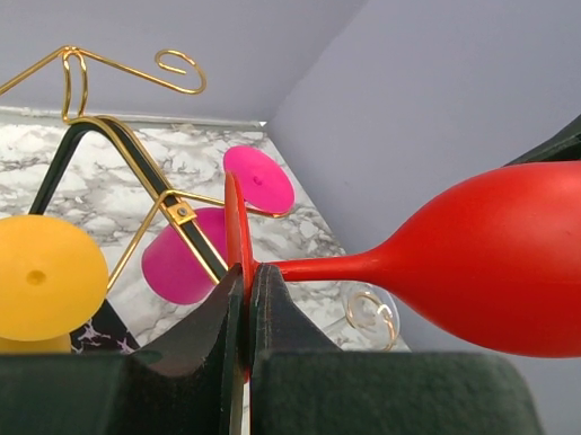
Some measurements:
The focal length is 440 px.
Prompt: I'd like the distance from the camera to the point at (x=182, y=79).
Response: about 0.811 m

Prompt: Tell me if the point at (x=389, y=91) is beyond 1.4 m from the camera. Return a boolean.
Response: false

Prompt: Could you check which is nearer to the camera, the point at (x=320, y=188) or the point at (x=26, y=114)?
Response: the point at (x=26, y=114)

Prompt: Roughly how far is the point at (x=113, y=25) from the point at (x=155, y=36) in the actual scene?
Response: about 0.074 m

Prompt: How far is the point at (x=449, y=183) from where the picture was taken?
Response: about 0.842 m

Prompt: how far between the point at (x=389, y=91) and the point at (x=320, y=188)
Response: about 0.263 m

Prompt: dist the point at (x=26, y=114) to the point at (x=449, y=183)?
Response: about 0.732 m

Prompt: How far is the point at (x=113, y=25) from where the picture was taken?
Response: about 0.638 m

